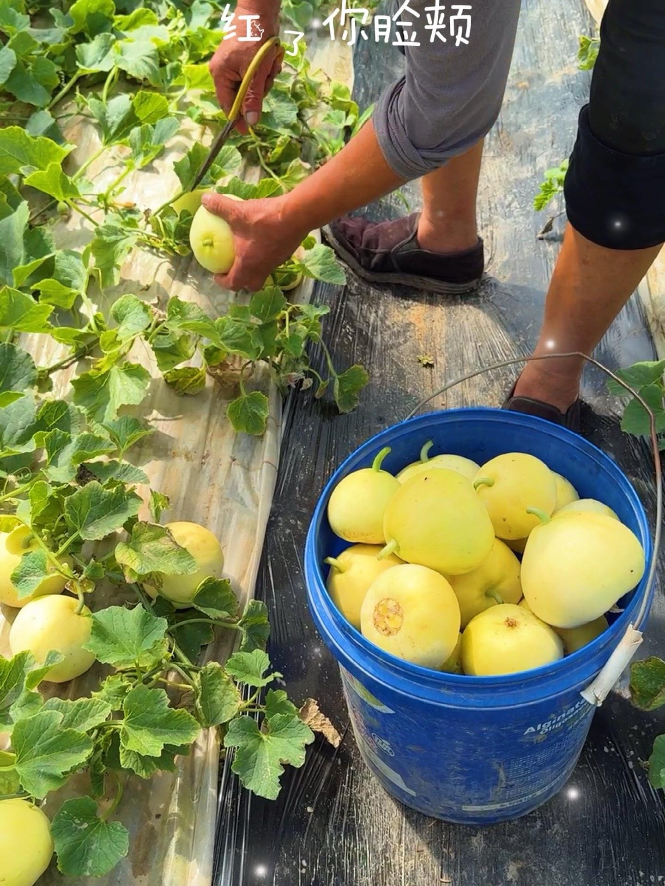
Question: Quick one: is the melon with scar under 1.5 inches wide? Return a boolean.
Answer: False

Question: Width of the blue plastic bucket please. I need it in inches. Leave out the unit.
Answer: 10.2

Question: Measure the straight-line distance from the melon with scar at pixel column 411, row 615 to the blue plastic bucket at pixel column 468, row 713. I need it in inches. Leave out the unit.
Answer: 3.8

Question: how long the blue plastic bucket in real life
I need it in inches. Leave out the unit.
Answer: 14.6

